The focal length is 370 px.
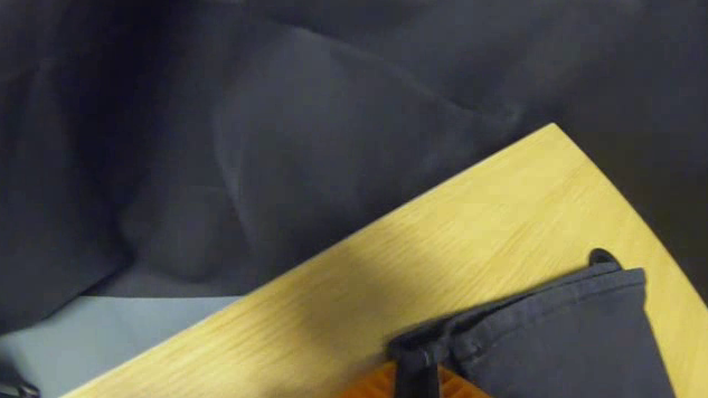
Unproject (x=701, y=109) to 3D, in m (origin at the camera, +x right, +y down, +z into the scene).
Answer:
(0.283, -0.096, 0.183)

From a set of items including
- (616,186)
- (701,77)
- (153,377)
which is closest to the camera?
(153,377)

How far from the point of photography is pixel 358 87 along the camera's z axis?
0.319 metres

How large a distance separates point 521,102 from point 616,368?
0.904ft

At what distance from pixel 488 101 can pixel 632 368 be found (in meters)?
0.291

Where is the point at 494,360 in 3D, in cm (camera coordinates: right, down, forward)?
(6.8, 9.3, 15.3)

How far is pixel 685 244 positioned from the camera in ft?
0.765

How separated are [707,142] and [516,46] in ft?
0.658

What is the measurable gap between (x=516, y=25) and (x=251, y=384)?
345 mm

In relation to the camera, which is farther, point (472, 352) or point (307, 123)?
point (307, 123)

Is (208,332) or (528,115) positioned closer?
(208,332)

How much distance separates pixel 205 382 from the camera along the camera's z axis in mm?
125

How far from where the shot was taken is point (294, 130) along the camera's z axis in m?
0.338

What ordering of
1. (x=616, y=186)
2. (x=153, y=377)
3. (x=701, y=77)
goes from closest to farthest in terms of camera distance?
(x=153, y=377), (x=701, y=77), (x=616, y=186)

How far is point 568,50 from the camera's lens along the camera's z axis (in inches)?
9.91

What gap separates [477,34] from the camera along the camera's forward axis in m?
0.273

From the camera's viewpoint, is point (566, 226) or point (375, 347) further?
point (566, 226)

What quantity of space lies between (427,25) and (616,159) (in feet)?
0.734

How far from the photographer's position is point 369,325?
0.512 ft

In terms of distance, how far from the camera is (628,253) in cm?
23.3

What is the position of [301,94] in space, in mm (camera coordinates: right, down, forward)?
(-52, -111, 323)

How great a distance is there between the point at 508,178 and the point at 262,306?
0.620ft

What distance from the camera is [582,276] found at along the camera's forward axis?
0.191 meters
